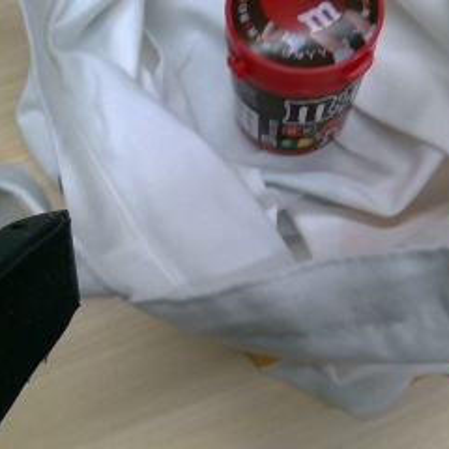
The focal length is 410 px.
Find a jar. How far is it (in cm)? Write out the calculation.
Position in the image: (302, 72)
Endpoints: (234, 77), (362, 77)
Size in pixels = 362 - 234 = 128 px
Physical size ≈ 5.2 cm
Depth = focal length * physical size / size in pixels = 410 * 5.2 / 128 = 16.7 cm
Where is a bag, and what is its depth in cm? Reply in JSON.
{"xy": [204, 216], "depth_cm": 16.1}
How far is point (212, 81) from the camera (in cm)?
24.5
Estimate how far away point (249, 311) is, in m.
0.124
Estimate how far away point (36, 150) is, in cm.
23.3
